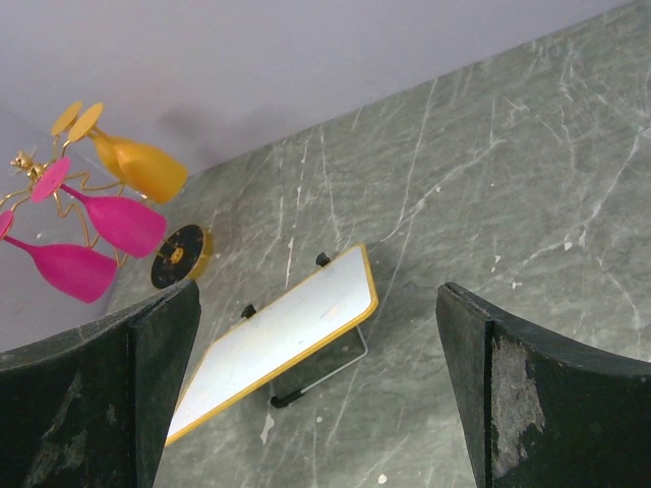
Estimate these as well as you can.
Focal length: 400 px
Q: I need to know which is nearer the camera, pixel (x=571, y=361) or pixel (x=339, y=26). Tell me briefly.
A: Going with pixel (x=571, y=361).
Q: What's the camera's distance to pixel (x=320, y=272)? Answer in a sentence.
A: It's about 58.0cm away.
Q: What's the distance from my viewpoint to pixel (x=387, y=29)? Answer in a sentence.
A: I'd say 64.9cm.
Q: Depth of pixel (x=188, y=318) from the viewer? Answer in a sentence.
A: It's about 13.6cm away.
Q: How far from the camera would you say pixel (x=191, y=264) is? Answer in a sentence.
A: The camera is 77.3cm from pixel (x=191, y=264).
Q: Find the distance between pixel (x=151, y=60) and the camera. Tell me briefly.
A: Estimated at 72.9cm.
